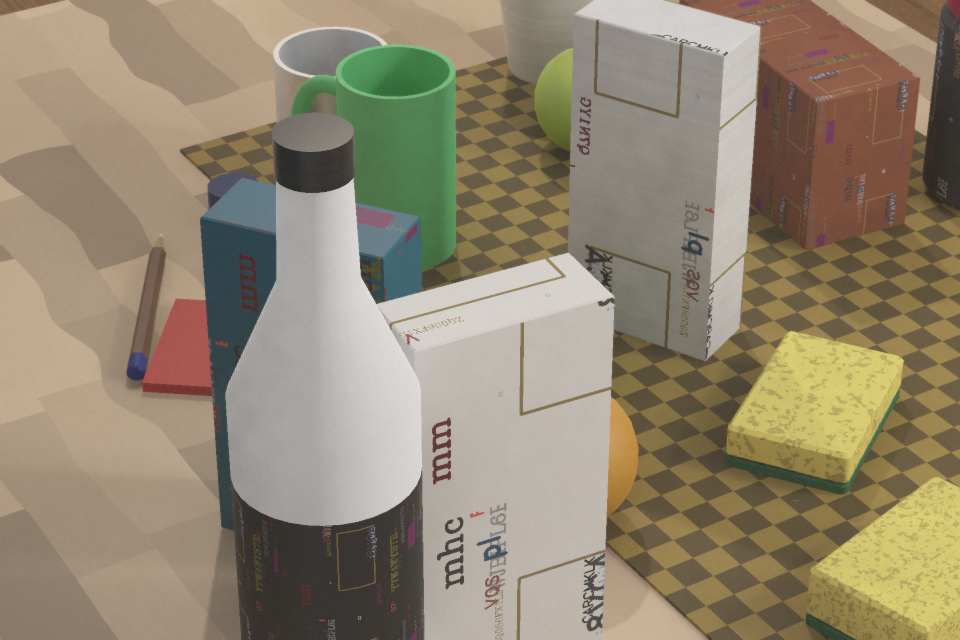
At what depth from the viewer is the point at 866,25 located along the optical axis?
65.17 inches

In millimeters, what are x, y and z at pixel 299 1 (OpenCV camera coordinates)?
(-123, -218, 1685)

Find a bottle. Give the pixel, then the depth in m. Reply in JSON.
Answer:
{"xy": [324, 423], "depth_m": 0.926}

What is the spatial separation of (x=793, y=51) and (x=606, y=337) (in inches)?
16.82

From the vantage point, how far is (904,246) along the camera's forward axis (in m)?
1.409

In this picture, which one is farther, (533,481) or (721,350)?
(721,350)

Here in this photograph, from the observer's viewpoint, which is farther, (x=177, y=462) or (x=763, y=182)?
(x=763, y=182)

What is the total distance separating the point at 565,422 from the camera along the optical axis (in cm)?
104.3

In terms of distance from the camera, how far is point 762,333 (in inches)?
52.46

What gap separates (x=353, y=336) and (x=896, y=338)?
487mm

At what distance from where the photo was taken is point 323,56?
1461 mm

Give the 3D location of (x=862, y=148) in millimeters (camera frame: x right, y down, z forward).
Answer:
(215, -96, 1385)

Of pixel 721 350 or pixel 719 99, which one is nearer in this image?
pixel 719 99

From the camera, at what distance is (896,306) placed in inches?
53.37

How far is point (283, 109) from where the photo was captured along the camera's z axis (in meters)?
1.426

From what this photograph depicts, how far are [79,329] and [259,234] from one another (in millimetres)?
282

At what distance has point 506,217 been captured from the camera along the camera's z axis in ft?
4.712

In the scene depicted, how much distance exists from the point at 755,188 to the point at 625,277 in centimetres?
16.1
